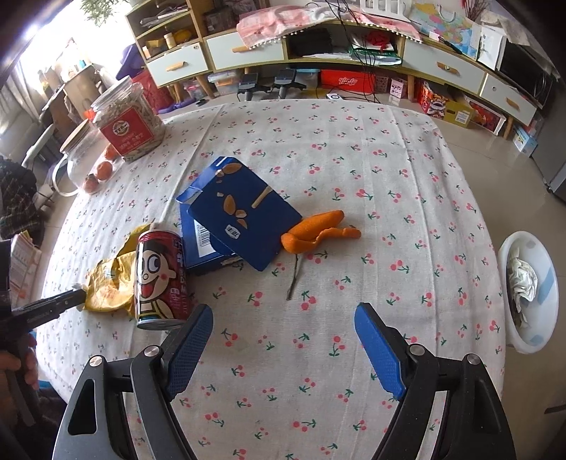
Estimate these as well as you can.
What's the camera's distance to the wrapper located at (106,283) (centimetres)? 19.9 cm
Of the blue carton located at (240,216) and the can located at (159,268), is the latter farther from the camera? nope
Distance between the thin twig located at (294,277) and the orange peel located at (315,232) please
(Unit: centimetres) 4.4 cm
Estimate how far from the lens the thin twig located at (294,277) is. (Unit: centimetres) 19.3 cm
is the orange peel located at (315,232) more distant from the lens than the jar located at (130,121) nope
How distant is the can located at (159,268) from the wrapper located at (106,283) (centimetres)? 12.0 cm
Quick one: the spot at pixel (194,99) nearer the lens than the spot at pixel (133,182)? nope
